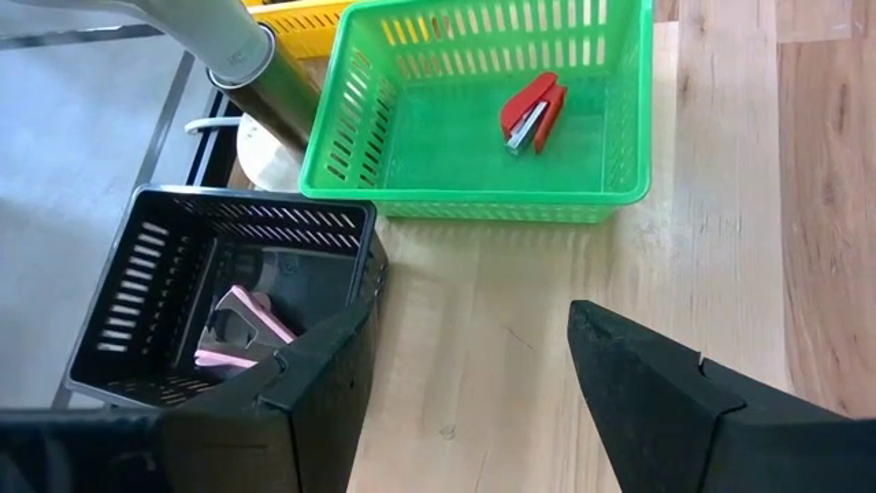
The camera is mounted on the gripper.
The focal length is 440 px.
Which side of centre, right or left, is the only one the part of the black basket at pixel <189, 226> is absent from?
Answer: right
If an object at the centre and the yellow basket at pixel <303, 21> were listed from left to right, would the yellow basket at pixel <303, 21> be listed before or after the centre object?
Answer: before
